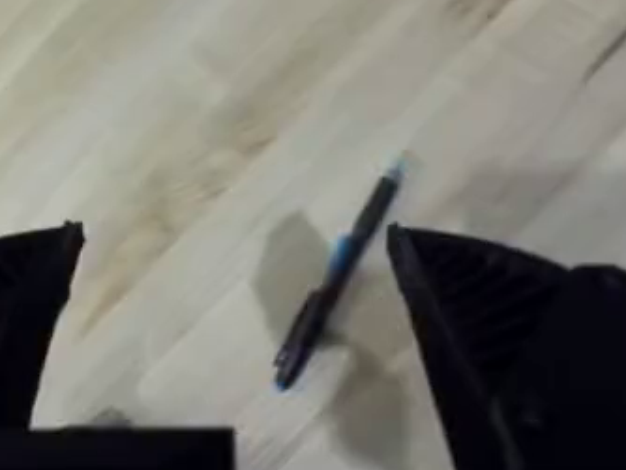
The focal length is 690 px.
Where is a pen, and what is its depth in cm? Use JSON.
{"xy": [336, 281], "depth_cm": 37.7}
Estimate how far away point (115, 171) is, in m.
0.450
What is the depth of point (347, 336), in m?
0.375
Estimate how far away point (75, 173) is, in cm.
46.1
